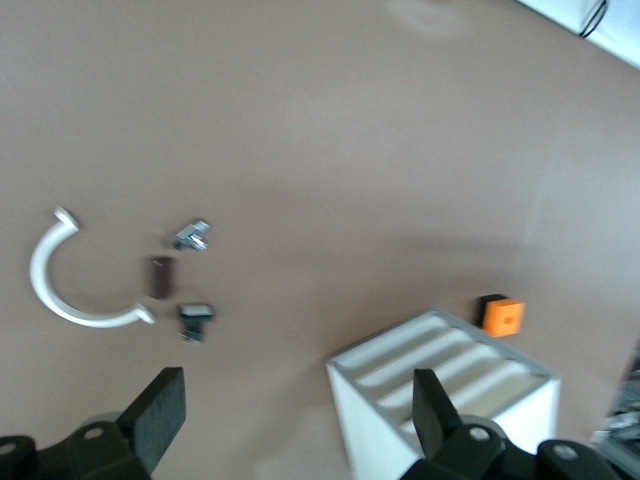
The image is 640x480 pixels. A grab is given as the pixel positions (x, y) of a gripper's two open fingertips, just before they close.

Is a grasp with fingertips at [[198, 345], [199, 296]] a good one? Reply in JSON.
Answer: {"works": true}

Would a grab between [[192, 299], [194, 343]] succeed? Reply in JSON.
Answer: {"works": true}

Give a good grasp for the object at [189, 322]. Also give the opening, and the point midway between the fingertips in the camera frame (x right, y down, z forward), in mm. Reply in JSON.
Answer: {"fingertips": [[168, 320], [221, 316]], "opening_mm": 85, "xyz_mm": [-208, 121, 631]}

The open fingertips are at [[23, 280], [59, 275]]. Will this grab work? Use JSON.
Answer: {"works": true}

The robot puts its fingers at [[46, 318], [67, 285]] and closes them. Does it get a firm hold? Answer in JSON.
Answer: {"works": true}

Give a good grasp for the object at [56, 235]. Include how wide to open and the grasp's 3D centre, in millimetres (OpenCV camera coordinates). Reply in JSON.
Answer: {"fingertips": [[42, 307], [66, 293]], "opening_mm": 34, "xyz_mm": [-376, 79, 538]}

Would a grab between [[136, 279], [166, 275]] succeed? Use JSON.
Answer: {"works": false, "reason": "finger_hits_object"}

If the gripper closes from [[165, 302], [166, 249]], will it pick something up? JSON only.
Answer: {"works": true}

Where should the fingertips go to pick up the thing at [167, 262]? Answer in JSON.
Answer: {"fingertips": [[144, 276], [179, 276]]}

